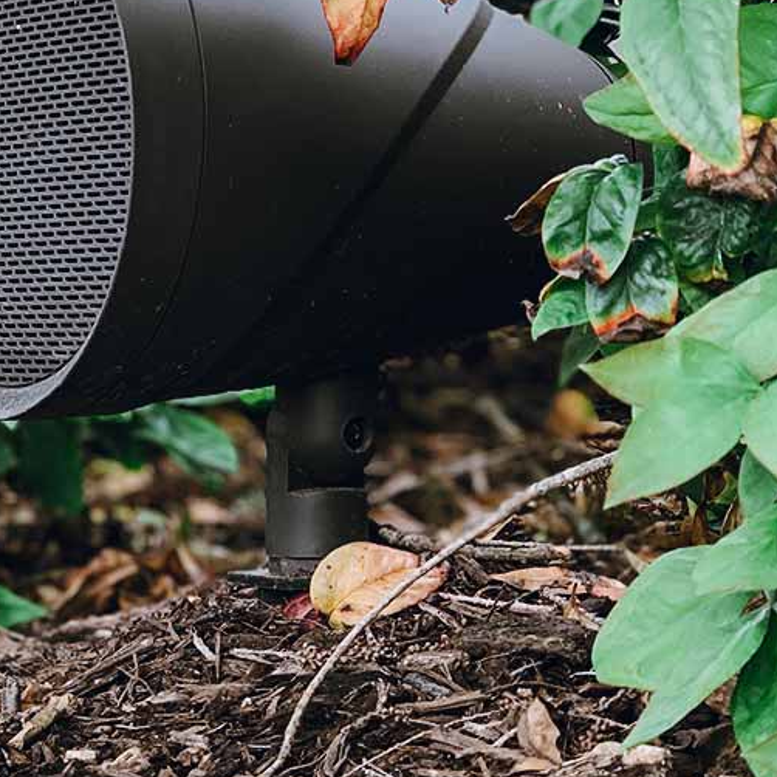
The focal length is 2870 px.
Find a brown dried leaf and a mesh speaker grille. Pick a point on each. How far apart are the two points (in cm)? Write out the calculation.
Brown dried leaf: pixel (369, 581), depth ≈ 90.7 cm
Mesh speaker grille: pixel (14, 143), depth ≈ 86.9 cm
Gap across the image ≈ 17.5 cm
Depth gap = 90.7 - 86.9 = 3.8 cm
Total distance = √(gap across the image² + depth gap²) = √(17.5² + 3.8²) = 17.9 cm
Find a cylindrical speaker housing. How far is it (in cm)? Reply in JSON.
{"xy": [174, 152], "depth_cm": 81.8}
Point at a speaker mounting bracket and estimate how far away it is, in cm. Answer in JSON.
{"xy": [314, 477], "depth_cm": 95.2}
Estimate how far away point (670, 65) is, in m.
0.696
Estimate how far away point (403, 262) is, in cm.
91.0
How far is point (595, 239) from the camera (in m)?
0.782
